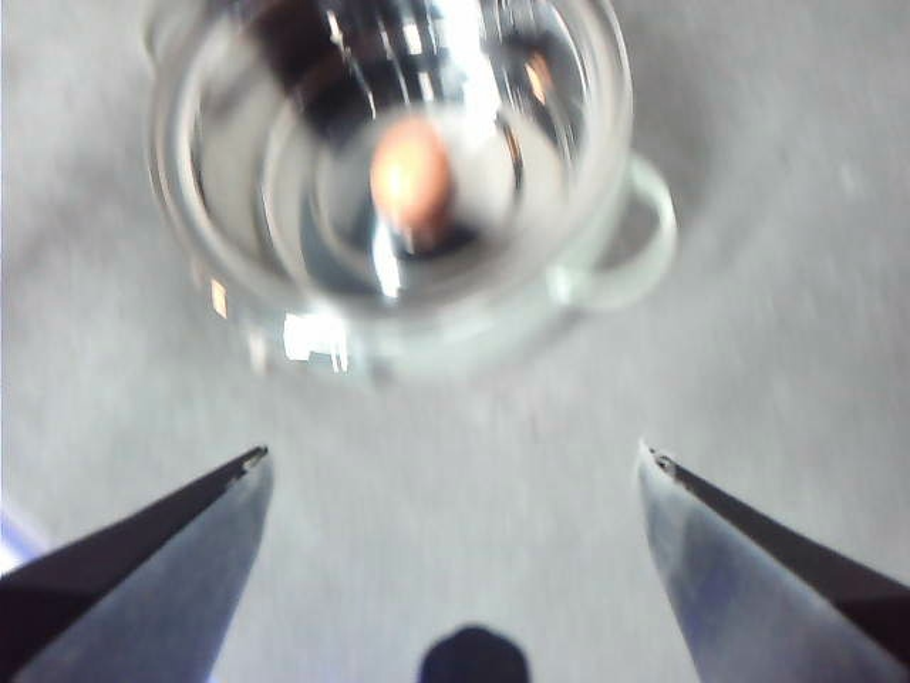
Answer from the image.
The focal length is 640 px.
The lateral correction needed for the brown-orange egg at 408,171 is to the left.
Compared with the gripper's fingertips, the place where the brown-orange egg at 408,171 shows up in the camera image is higher.
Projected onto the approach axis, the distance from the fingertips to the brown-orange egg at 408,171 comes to 0.27 metres.
